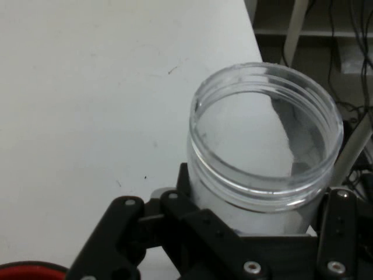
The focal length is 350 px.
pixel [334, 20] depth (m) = 1.212
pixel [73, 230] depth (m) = 0.362
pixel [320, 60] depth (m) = 1.451
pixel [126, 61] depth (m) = 0.543
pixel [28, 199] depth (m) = 0.384
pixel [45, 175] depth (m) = 0.404
